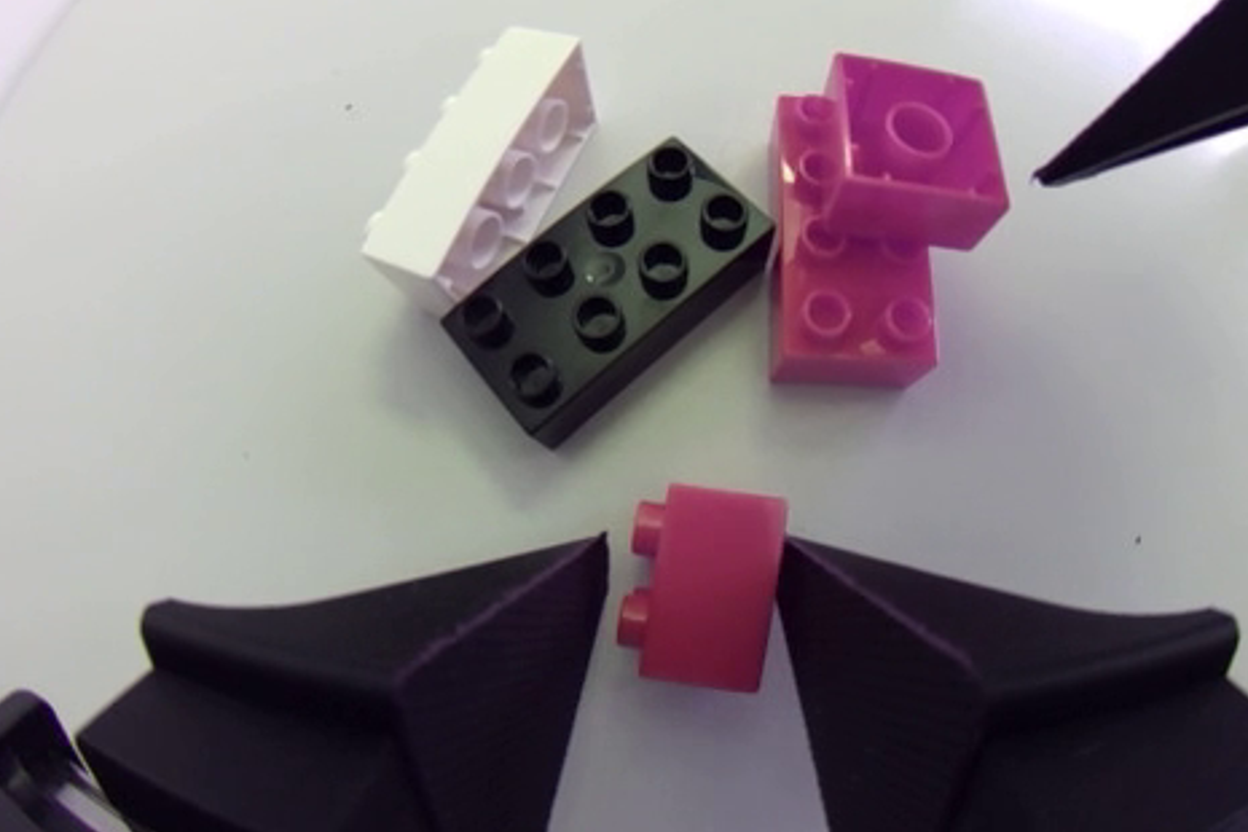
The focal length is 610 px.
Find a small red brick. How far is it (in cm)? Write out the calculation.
Position in the image: (715, 597)
Edge pixels: (648, 578), (773, 597)
Span in pixels = sqrt((773 - 648)^2 + (597 - 578)^2) = 126 px
Actual span: about 1.9 cm
Depth = focal length * actual span / span in pixels = 610 * 1.9 / 126 = 9.2 cm
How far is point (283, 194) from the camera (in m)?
0.145
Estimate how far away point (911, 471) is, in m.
0.125
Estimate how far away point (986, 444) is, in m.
0.126
